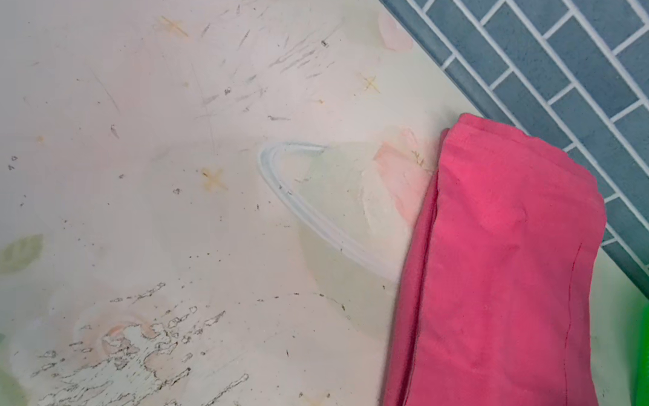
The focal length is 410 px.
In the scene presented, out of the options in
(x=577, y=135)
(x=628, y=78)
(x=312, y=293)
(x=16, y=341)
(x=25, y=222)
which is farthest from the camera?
(x=577, y=135)

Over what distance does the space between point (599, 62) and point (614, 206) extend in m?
0.194

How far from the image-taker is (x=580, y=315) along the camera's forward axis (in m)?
0.438

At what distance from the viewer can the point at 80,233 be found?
27.7cm

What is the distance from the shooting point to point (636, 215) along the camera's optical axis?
541 millimetres

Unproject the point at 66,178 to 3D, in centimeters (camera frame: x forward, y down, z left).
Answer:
(28.9, -1.3, 17.1)

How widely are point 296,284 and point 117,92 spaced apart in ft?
0.622

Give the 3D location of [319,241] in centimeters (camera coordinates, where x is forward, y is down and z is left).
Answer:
(35.2, 3.4, 0.4)

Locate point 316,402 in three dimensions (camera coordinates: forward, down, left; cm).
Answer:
(29.2, 14.2, 0.6)

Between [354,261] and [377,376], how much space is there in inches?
3.77

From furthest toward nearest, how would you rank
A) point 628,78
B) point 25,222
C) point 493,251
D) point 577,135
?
point 577,135, point 628,78, point 493,251, point 25,222

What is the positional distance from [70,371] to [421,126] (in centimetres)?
39.2

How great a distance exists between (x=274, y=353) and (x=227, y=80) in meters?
0.225

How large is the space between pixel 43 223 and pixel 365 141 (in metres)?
0.277

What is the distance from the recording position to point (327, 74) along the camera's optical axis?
441mm

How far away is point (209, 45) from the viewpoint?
1.279 feet

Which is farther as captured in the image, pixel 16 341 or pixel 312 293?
pixel 312 293

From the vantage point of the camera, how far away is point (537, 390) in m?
0.360

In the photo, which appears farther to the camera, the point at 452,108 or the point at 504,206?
the point at 452,108

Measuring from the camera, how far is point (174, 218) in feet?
1.010

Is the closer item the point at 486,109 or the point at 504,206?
the point at 504,206

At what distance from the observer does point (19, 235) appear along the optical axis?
26.3 centimetres

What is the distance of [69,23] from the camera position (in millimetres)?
340
